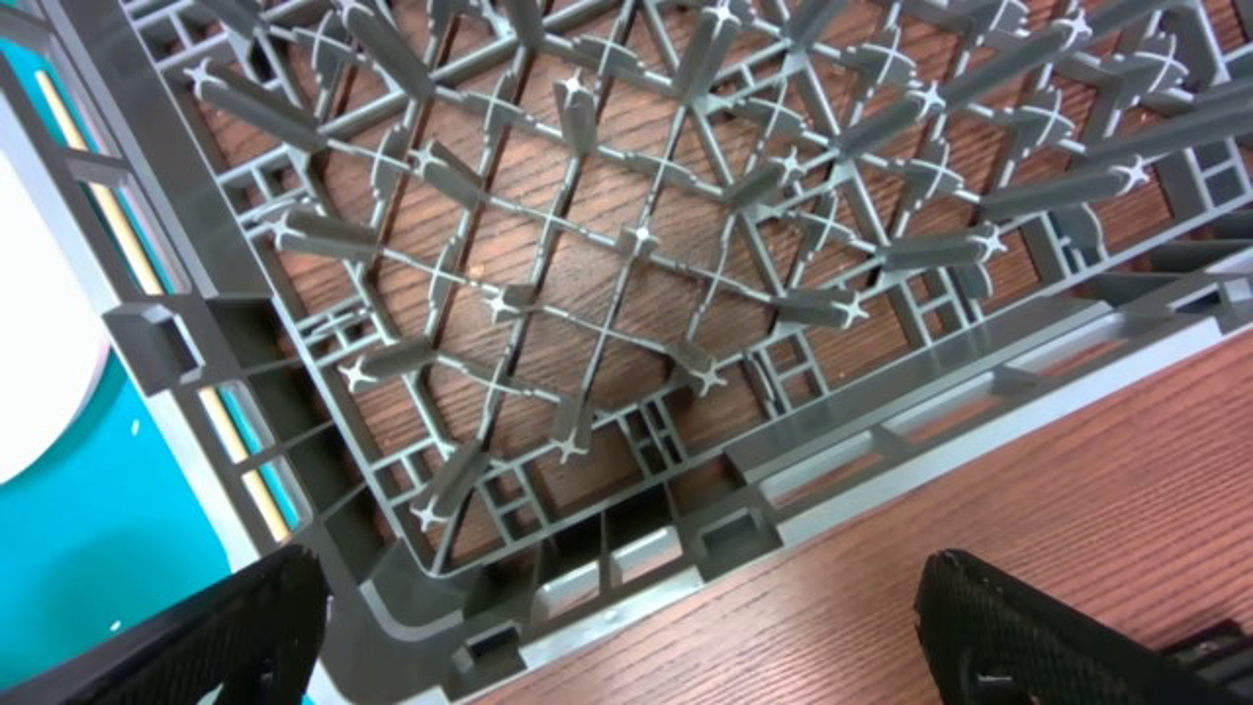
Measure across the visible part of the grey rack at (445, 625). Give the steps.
Real span ≈ 35.2 cm
Edge pixels: (118, 350), (1203, 350)
Span in the image = 1203 - 118 = 1085 px
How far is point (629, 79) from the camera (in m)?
0.276
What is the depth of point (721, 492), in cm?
27.3
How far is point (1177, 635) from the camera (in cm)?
32.6
